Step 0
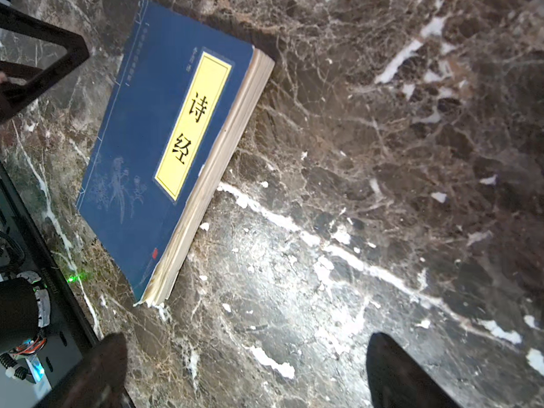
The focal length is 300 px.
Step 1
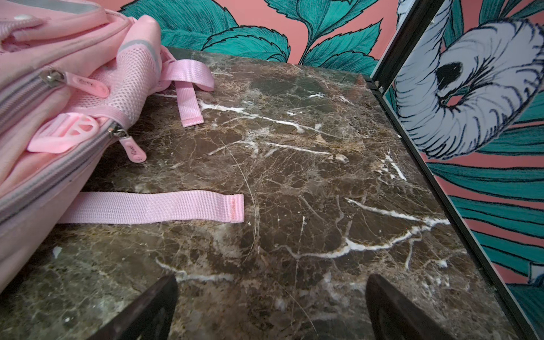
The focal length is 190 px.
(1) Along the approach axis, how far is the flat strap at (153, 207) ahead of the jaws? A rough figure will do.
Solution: 7 centimeters
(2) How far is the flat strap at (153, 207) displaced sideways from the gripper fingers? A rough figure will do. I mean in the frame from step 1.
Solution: left: 10 centimeters
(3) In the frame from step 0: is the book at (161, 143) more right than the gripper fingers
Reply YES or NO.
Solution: NO
